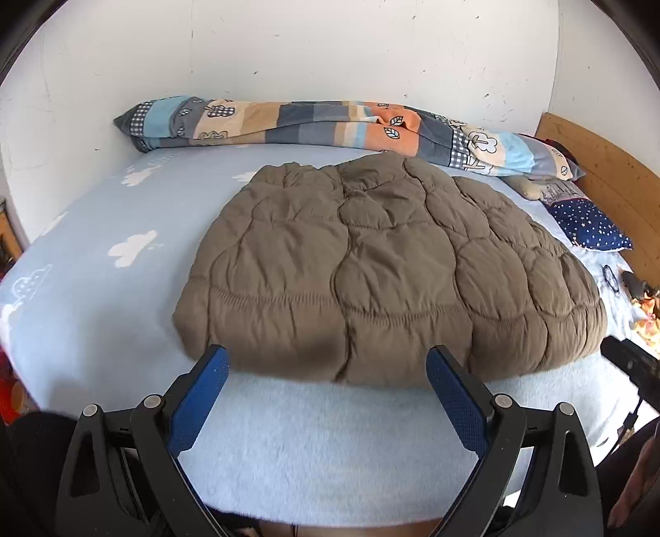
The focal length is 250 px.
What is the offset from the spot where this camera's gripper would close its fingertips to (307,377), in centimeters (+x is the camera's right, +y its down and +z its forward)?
(-1.4, 3.5, 3.5)

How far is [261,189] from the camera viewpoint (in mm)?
286

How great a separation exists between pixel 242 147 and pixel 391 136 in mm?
451

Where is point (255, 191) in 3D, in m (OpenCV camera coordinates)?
(-0.087, -0.101, 0.283)

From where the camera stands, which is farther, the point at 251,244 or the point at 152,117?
the point at 152,117

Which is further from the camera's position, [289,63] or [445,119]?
[289,63]

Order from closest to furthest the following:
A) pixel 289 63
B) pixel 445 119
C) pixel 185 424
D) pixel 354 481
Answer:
pixel 185 424
pixel 354 481
pixel 445 119
pixel 289 63

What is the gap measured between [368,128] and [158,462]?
0.805 metres

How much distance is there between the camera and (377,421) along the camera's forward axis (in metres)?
0.181

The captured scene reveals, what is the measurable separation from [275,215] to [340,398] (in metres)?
0.175

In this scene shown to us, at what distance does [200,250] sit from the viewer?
0.195 meters

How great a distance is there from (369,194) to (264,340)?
0.639ft

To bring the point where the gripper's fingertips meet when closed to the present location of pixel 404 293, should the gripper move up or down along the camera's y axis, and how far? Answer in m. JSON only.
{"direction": "up", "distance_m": 0.023}

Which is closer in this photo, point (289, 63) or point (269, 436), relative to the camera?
point (269, 436)

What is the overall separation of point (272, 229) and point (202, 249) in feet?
0.208

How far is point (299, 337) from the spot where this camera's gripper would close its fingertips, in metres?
0.031

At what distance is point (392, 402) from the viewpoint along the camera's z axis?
7.55 inches

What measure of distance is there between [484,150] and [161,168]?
961 mm

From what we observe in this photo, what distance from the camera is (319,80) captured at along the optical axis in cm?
88.5

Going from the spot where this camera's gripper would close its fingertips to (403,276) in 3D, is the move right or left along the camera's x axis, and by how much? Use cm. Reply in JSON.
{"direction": "right", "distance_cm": 5.2}

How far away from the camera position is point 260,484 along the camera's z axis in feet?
0.461

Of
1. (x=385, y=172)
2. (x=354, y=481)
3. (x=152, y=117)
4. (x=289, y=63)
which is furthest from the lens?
(x=289, y=63)

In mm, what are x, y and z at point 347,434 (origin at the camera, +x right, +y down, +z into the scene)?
(14, 124, 172)

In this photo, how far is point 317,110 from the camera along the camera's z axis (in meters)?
0.663

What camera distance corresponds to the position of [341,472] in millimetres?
151

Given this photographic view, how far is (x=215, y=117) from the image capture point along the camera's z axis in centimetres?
62.2

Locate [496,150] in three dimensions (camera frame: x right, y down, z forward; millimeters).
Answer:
(535, -399, 608)
